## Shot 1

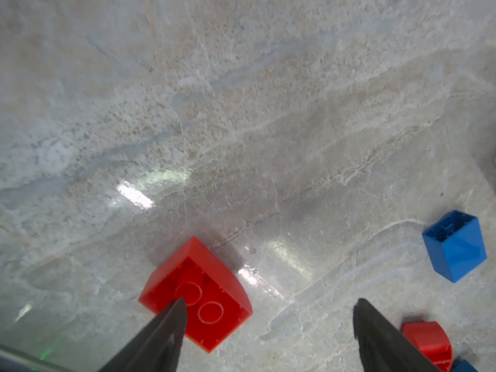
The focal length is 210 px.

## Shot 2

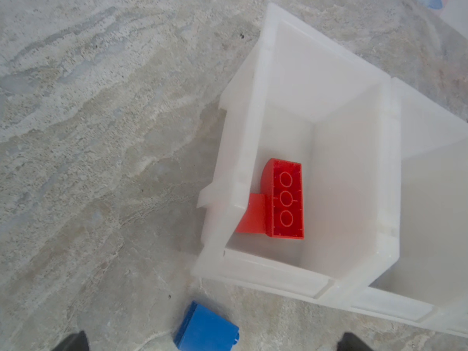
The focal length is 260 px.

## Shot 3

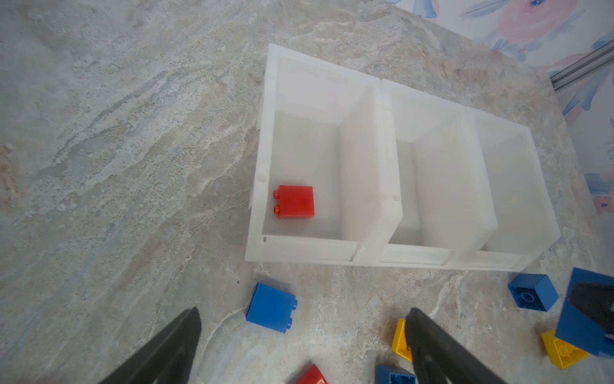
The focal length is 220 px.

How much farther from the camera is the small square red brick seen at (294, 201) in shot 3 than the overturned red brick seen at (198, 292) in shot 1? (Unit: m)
0.126
